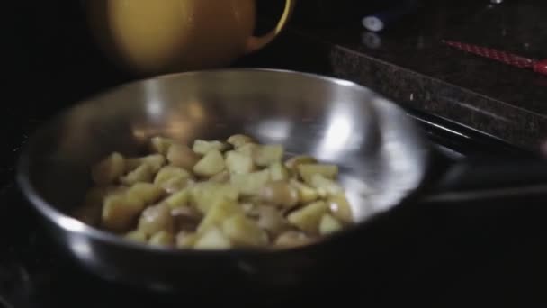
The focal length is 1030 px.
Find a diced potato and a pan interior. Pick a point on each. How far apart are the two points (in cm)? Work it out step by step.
Diced potato: pixel (211, 194), depth ≈ 62.6 cm
Pan interior: pixel (226, 113), depth ≈ 72.9 cm
Offset in the image plane ≈ 5.3 cm
Depth offset = 72.9 - 62.6 = 10.3 cm
Total distance = sqrt(offset in the image plane^2 + depth offset^2) = sqrt(5.3^2 + 10.3^2) = 11.6 cm
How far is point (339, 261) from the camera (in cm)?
54.6
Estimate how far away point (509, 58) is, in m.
0.786
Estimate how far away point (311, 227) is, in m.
0.619
